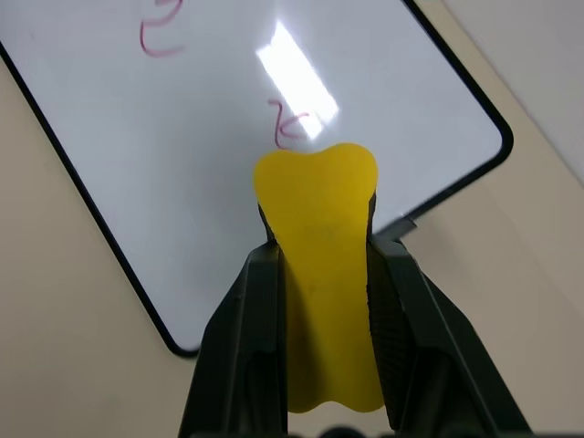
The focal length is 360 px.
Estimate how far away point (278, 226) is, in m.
0.092
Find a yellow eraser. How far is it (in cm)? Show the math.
Position in the image: (323, 274)
Edges: (315, 152), (321, 403)
Size in the image = √((321 − 315)² + (403 − 152)²) = 251 px
Real size ≈ 6.3 cm
Distance from the camera = focal length × real size ÷ size in the image = 360 × 6.3 ÷ 251 = 9.0 cm
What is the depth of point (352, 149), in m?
0.098
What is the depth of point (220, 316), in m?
0.067
